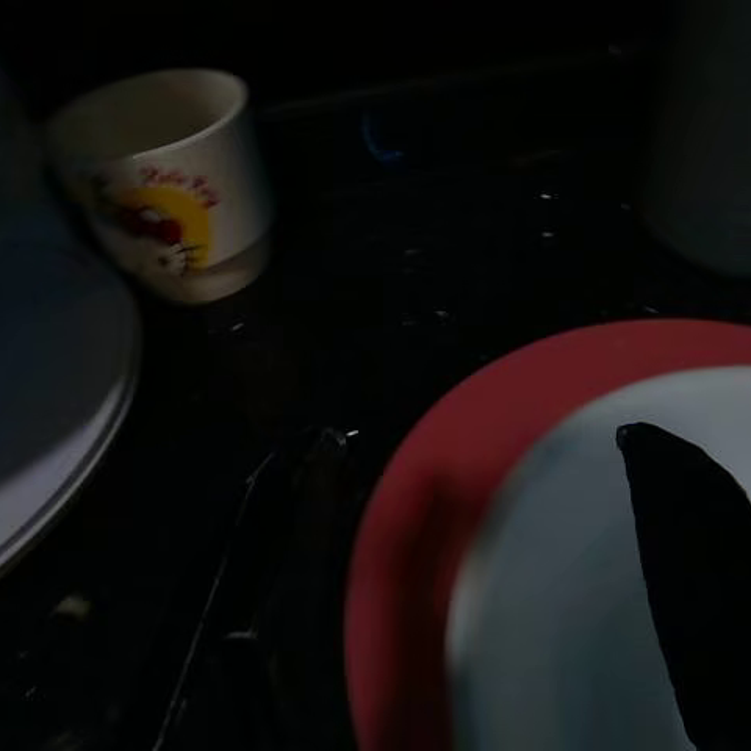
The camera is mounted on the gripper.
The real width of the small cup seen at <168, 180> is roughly 7.4cm.
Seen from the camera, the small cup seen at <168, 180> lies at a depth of 25.2cm.
